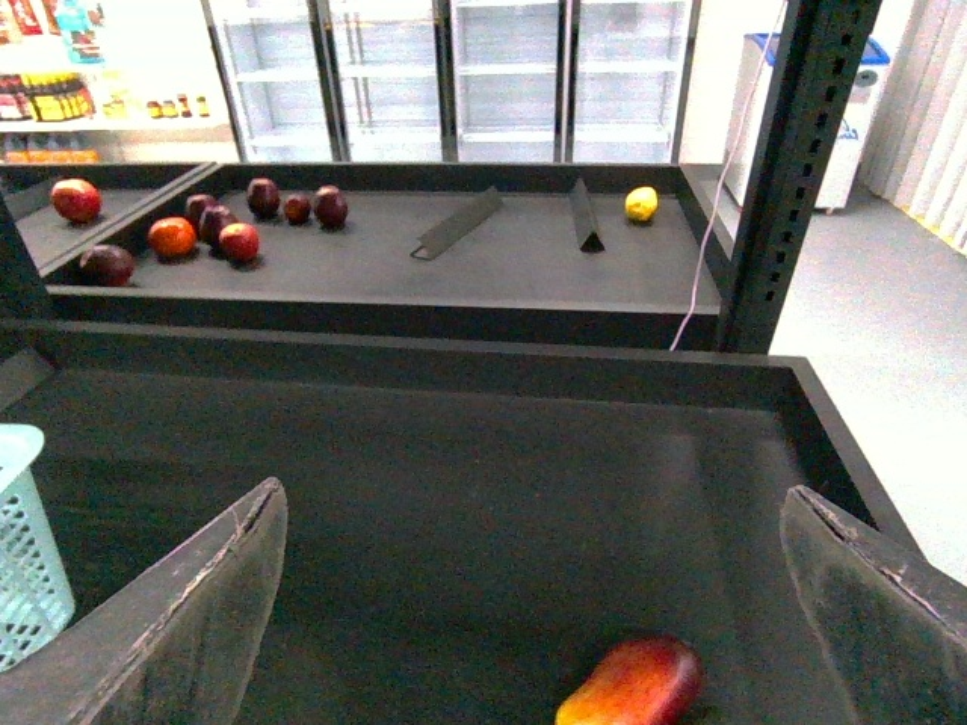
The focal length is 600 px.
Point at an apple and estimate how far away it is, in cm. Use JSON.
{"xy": [76, 197], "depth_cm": 138.1}
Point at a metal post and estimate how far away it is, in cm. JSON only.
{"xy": [827, 30], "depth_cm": 57.0}
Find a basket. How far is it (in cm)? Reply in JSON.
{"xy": [35, 589], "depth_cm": 49.9}
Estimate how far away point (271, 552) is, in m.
0.092
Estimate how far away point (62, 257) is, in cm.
108.2
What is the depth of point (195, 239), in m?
1.262
